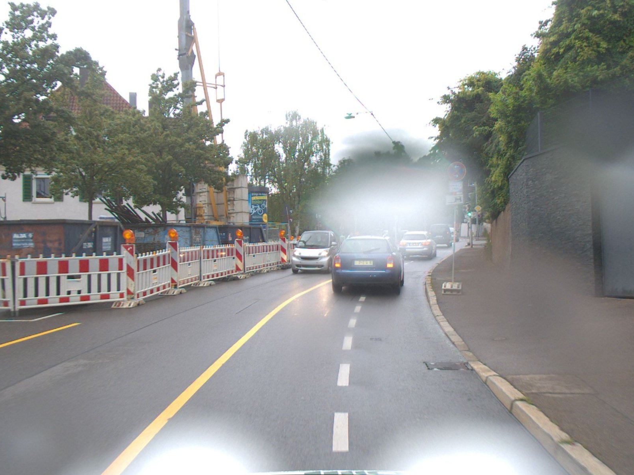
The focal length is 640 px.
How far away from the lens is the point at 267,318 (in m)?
11.4

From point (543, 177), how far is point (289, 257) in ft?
51.2

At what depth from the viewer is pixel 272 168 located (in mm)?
57173

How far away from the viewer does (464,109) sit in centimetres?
2452

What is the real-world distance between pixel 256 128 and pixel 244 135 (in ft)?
6.96

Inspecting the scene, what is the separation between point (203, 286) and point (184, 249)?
193 centimetres

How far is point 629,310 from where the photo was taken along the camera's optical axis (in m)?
10.2

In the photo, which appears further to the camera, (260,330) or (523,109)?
(523,109)

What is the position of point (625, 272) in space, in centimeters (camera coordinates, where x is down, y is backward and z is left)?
(64, -1237, -599)

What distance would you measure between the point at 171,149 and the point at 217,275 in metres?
8.58

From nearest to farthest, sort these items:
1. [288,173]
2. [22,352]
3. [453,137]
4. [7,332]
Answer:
1. [22,352]
2. [7,332]
3. [453,137]
4. [288,173]

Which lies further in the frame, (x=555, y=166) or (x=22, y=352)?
(x=555, y=166)

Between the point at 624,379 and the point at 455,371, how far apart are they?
171 centimetres

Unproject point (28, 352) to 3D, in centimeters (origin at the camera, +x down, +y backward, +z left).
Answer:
(141, -823, 370)

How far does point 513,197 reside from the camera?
18.2 m

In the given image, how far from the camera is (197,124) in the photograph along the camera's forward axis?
25651mm

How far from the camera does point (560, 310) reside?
35.5 ft

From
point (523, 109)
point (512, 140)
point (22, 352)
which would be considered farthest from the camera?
point (512, 140)

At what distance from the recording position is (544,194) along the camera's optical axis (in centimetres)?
1471

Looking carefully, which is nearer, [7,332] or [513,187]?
[7,332]

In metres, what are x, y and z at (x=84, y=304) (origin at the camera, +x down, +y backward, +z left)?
(1.28, -12.89, 4.66)

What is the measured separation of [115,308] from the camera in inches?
520

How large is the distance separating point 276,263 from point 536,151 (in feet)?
42.6
